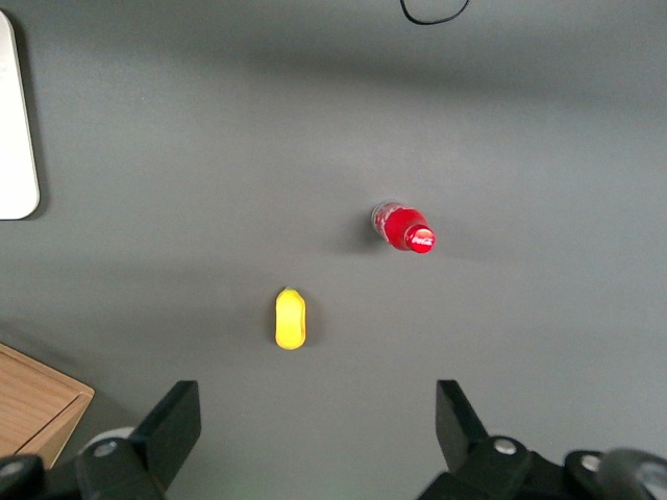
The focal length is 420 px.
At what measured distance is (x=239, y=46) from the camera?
54.4 centimetres

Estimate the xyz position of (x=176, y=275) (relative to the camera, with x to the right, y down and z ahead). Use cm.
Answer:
(-23.6, 4.1, 59.8)

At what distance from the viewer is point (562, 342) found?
2.176 feet

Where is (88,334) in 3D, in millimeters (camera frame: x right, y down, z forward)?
(-369, 129, 611)

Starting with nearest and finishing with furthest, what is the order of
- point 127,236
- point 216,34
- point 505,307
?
1. point 216,34
2. point 127,236
3. point 505,307

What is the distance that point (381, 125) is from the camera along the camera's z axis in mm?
579

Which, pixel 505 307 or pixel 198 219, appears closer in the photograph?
pixel 198 219

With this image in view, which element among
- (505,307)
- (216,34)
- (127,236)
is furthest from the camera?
(505,307)

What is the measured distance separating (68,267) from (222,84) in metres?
0.335

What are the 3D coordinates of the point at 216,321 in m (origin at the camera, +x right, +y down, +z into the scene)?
(-0.184, 0.111, 0.616)

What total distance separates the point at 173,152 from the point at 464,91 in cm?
40.9

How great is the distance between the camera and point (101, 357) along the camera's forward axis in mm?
619

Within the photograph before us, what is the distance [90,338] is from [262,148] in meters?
0.377

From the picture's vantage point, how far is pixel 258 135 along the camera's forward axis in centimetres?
56.9

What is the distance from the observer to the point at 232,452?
0.665 m

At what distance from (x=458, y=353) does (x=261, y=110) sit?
469 mm

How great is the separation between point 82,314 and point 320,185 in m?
0.391

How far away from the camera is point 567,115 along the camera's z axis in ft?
1.942

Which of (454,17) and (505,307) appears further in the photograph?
(505,307)

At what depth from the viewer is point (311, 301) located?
618mm

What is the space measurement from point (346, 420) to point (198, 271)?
332 millimetres

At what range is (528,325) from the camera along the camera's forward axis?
65.1 cm

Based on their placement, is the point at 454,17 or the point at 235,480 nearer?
the point at 454,17
